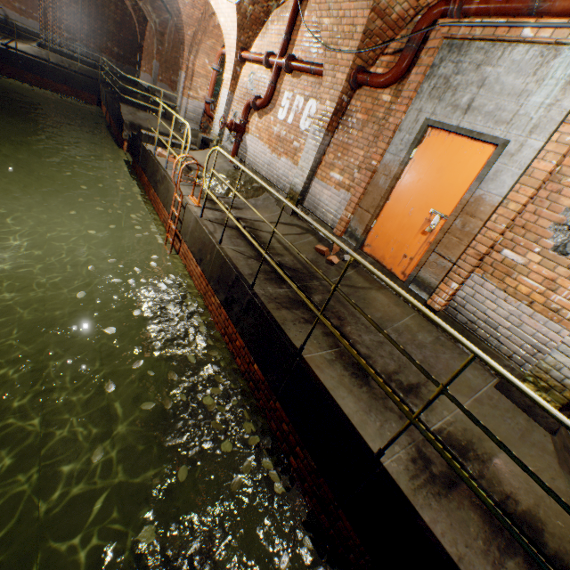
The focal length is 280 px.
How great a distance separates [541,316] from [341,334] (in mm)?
2306

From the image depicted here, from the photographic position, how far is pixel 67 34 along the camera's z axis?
16188mm

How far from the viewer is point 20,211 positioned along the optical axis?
1227 cm

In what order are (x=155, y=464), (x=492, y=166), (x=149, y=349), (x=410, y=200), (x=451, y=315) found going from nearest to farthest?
1. (x=492, y=166)
2. (x=451, y=315)
3. (x=410, y=200)
4. (x=155, y=464)
5. (x=149, y=349)

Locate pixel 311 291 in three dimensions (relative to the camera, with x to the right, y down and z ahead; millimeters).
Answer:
(405, 103, 4398)

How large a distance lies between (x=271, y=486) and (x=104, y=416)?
491 cm

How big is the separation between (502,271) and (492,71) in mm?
2536

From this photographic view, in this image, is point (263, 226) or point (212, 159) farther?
point (212, 159)

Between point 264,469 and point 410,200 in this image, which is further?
point 410,200

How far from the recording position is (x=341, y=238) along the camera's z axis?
5.52 meters

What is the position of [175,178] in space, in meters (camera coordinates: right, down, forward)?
(-2.66, -2.60, 6.96)

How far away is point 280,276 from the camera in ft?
15.4

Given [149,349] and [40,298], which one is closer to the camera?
[149,349]

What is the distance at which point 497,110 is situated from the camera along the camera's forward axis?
3.58 m

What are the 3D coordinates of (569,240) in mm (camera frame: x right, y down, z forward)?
(3140, -496, 3145)

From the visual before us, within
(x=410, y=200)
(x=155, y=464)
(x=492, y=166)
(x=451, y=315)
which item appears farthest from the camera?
(x=155, y=464)

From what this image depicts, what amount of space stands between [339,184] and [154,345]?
6.38 metres

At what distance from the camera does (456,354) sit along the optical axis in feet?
12.4

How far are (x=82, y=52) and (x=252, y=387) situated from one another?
2304cm

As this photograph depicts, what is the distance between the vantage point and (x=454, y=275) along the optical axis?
3.90m

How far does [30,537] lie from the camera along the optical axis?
4828mm

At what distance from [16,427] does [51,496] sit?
5.81 ft

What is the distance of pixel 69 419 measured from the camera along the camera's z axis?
6379 millimetres
